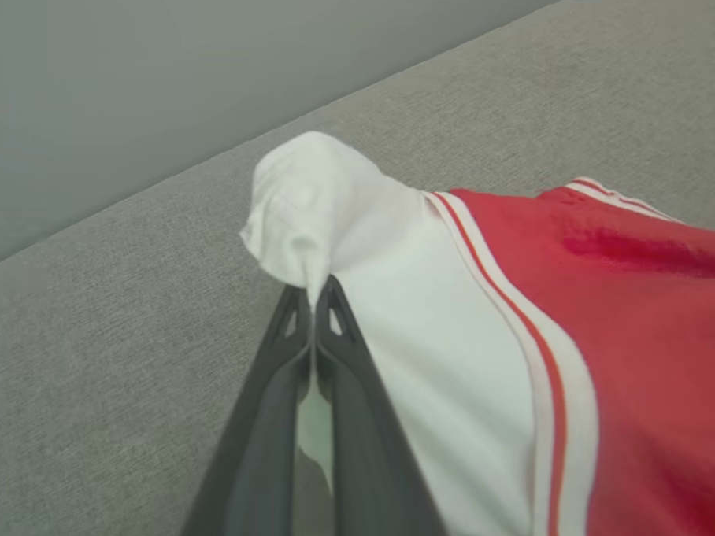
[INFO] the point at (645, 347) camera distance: 18.7 centimetres.
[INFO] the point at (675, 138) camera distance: 24.9 centimetres.
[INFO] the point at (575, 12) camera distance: 33.4 centimetres.
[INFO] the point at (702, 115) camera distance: 26.1 centimetres.
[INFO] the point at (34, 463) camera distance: 14.7 centimetres.
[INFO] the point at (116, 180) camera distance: 42.1 centimetres.
